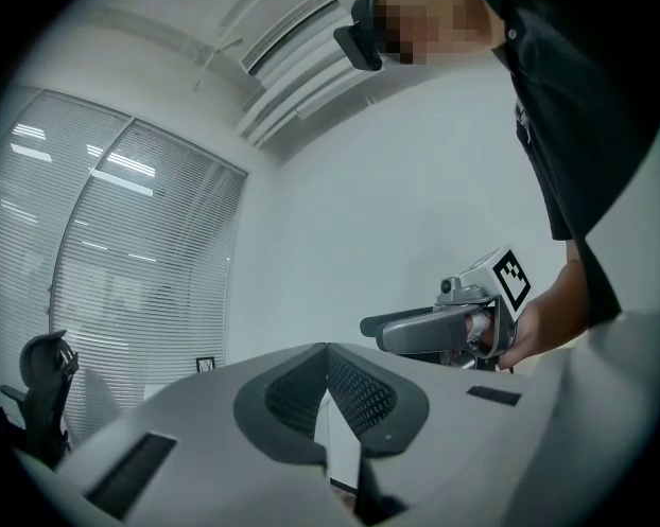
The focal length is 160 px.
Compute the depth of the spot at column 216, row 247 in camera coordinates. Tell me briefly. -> Somewhere near 101.0 centimeters.
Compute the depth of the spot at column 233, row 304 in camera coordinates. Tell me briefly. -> Somewhere near 102.3 centimeters.
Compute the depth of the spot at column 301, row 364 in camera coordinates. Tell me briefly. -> Somewhere near 7.8 centimeters.
